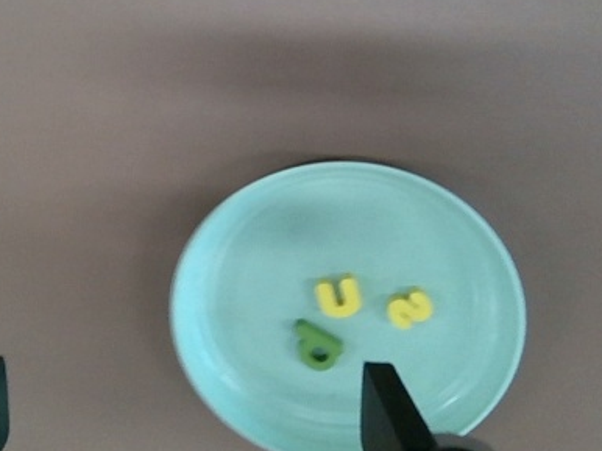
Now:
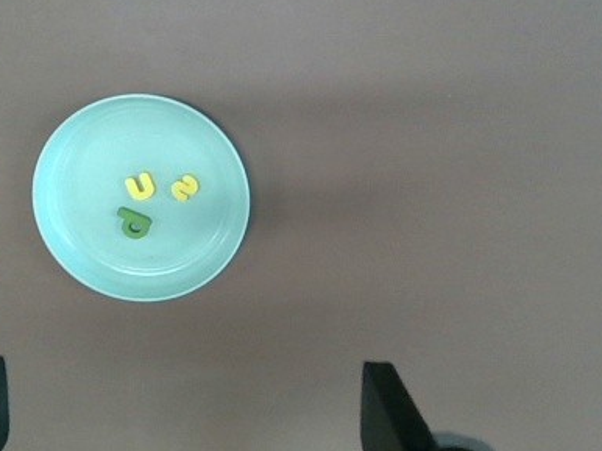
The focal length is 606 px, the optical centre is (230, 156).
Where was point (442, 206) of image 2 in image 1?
out of view
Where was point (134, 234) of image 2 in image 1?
[316, 364]
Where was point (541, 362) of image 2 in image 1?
out of view
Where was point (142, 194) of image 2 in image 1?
[340, 309]
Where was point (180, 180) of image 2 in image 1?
[404, 297]
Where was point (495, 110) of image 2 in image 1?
out of view
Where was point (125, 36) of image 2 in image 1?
[354, 61]
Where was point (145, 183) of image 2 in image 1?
[349, 294]
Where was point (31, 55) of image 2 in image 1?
[197, 74]
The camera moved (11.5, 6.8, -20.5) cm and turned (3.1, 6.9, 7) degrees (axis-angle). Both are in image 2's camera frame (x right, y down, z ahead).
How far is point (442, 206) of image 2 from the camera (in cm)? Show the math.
Same point in image 1: out of view, so can't triangulate
Depth ≈ 56.5 cm
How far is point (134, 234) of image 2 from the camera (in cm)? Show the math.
Same point in image 1: (316, 364)
Lens distortion: small
Corrected for the turn = (316, 364) rotated by (-3.1, -6.9, -7) degrees = (270, 391)
Disparity in y = 391 - 234 = 157 px
Pixels from centre = 391 - 156 = 235 px
Depth = (focal length × move down - pixels from centre × move ahead) / disparity = (606 × 6.8 - 235 × (-20.5)) / 157 = (4120.8 - (-4817.5)) / 157 = 8938.3 / 157 = 56.9 cm
